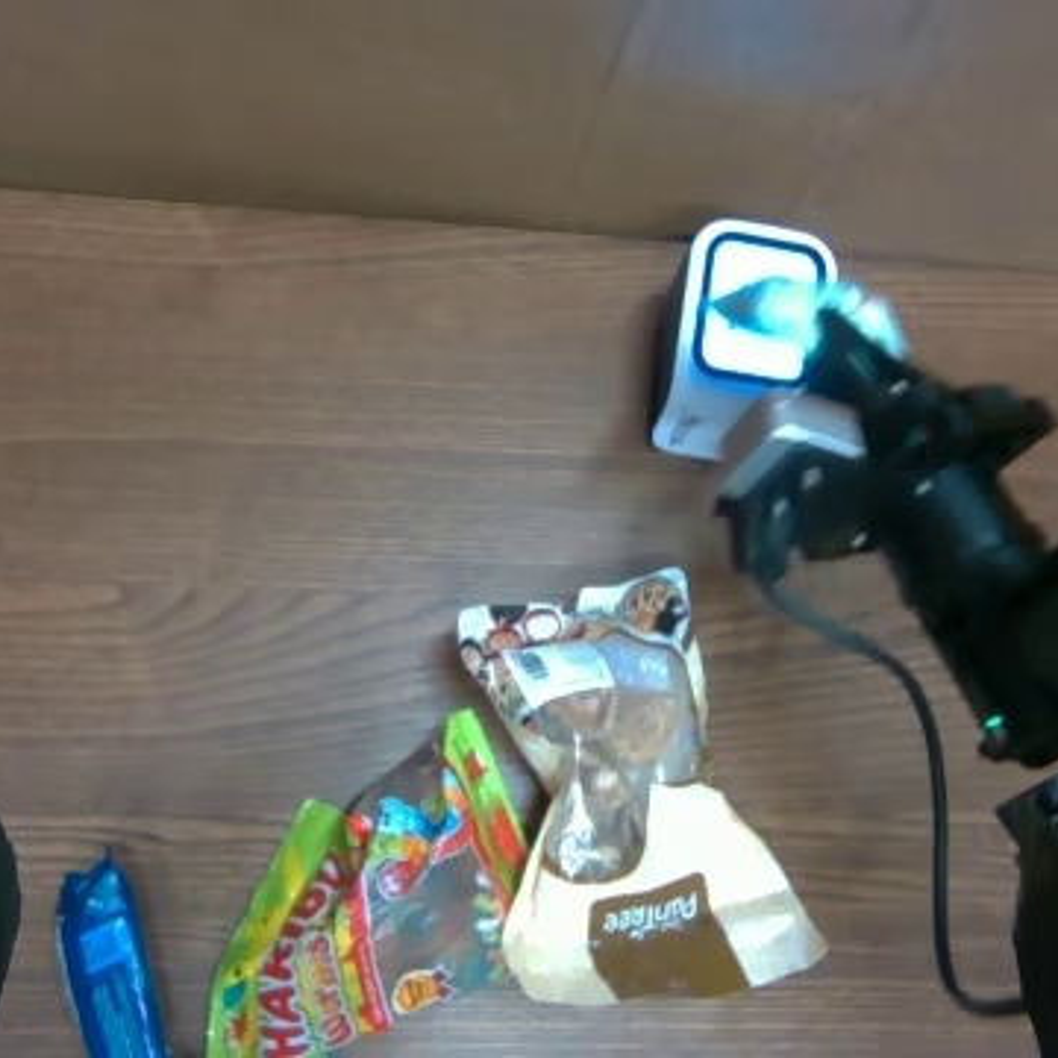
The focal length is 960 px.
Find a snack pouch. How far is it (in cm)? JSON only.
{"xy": [368, 936], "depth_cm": 44.2}
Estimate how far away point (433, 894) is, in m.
0.451
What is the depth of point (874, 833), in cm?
54.0
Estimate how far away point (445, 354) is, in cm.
60.0
